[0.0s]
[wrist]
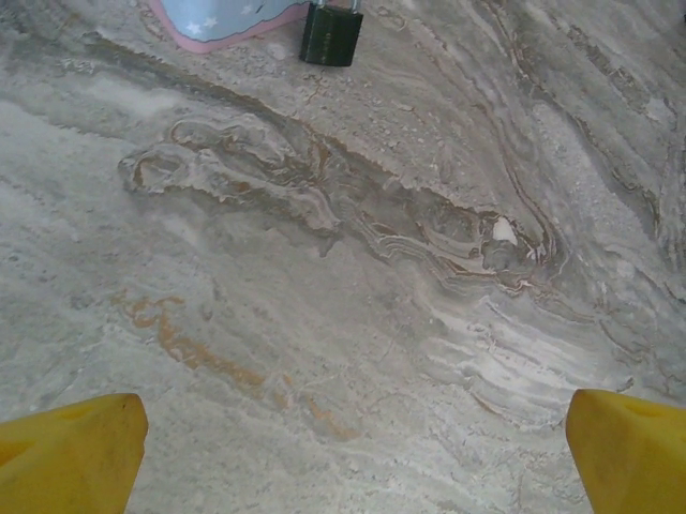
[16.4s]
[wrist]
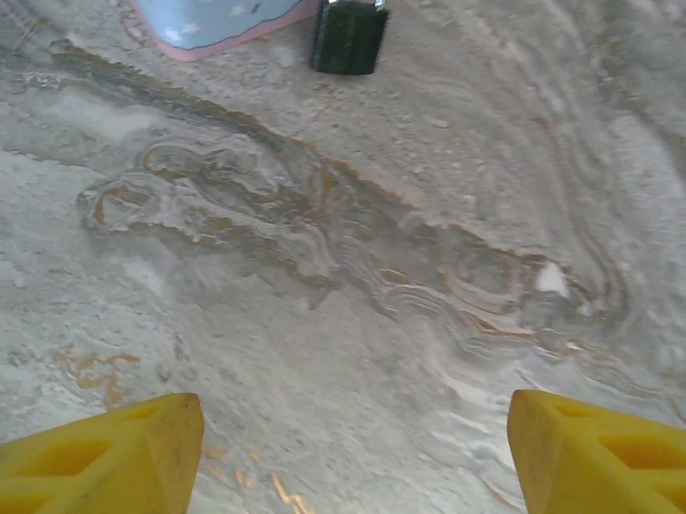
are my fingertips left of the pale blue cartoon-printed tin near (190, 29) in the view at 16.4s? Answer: no
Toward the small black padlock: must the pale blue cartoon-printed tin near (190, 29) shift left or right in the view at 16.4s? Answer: right
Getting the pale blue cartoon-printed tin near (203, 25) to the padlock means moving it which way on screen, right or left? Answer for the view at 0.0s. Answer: right
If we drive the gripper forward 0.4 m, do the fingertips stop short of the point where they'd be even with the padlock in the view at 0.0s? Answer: no
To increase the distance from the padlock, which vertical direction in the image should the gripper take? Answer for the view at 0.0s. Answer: down
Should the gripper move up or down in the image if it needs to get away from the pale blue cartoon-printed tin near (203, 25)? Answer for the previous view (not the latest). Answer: down
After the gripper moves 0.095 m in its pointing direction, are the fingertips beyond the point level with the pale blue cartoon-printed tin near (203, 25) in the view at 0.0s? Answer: no
